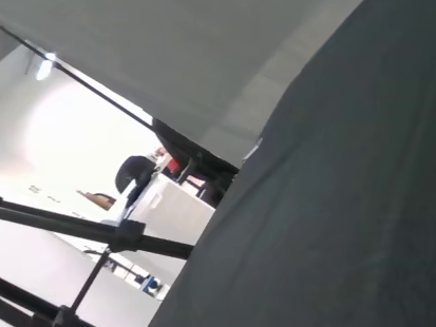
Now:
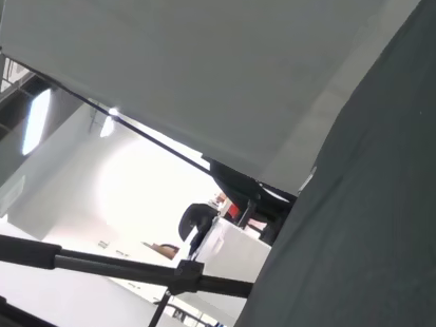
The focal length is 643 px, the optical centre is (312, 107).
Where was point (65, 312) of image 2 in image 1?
out of view
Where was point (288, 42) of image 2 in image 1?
[243, 9]
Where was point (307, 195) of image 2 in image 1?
[251, 167]
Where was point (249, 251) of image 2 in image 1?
[187, 209]
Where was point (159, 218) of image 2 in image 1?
[96, 170]
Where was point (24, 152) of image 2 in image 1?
out of view
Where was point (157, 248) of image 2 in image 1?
[91, 197]
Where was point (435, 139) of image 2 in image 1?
[377, 136]
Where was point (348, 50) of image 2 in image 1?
[302, 22]
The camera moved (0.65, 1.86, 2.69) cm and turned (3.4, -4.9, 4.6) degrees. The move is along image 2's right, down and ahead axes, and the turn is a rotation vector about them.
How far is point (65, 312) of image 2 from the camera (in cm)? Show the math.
In image 1: out of view, so can't triangulate
Depth ≈ 215.9 cm
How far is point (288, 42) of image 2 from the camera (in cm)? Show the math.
In image 1: (243, 9)
Lens distortion: small
Corrected for the turn = (243, 9) rotated by (-3.4, 4.9, -4.6) degrees = (292, 52)
Shift in y = 52 - 42 = 10 px
Pixels from centre = 52 - 107 = -55 px
Depth = (focal length × move down - pixels from centre × move ahead) / shift = (643 × 1.86 - (-55) × 2.69) / 10 = (1195.98 - (-147.95)) / 10 = 1343.93 / 10 = 134.4 cm
